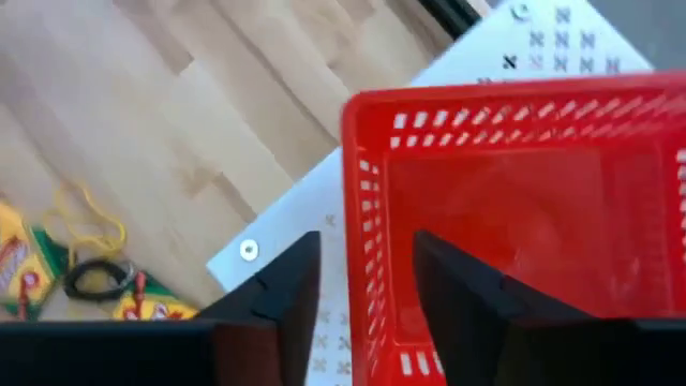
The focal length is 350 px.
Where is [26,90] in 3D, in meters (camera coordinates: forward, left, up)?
(0.328, 0.300, 0.097)

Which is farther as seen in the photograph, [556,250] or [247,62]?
[247,62]

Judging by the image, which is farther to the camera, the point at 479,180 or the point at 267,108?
the point at 267,108

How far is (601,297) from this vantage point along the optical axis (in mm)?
139

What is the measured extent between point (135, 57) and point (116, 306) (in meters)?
0.229

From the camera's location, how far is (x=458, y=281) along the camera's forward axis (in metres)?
0.076

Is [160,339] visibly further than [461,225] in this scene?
No

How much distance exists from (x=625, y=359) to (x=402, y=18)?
1.038 ft

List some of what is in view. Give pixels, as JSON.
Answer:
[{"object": "red mesh basket", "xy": [515, 204]}]

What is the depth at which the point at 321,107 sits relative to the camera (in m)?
0.306

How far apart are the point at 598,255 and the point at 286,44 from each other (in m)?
0.279

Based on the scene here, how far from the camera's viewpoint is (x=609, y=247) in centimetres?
14.0

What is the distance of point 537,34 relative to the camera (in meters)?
0.161

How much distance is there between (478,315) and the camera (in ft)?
0.224

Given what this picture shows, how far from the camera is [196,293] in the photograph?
30.9 centimetres

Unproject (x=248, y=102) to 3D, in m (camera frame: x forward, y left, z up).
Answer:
(0.311, 0.084, 0.081)

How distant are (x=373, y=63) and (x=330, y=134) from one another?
7.2 centimetres

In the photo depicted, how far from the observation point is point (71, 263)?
12.40 inches
